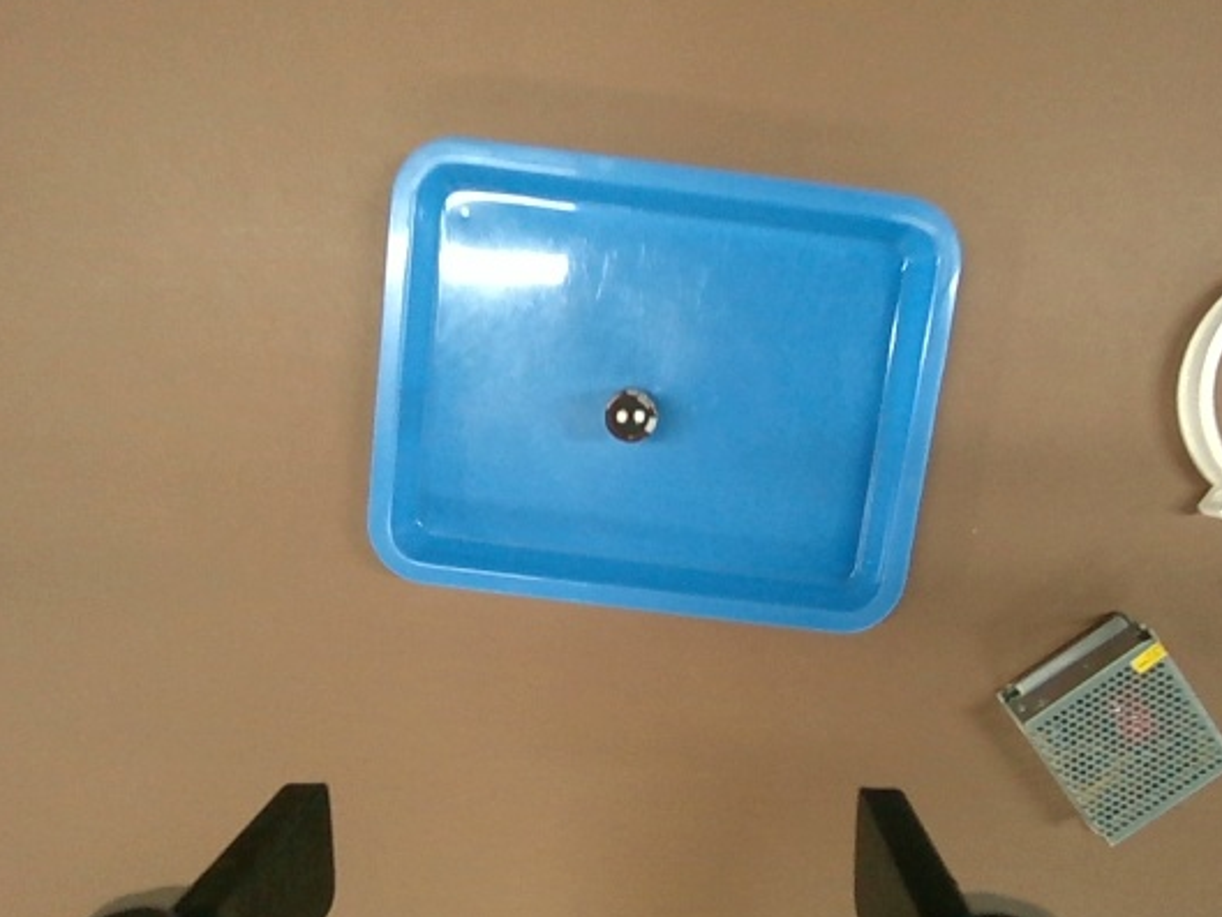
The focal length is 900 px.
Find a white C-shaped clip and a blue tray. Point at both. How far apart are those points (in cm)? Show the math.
White C-shaped clip: at (1213, 463), depth ≈ 55.7 cm
Blue tray: at (768, 312), depth ≈ 55.6 cm
Difference across the image ≈ 29.5 cm
Depth difference = 55.7 - 55.6 = 0.1 cm
Total distance = √(difference across the image² + depth difference²) = √(29.5² + 0.1²) = 29.5 cm
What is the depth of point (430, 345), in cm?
55.5
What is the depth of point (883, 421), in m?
0.565
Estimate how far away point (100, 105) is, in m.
0.529
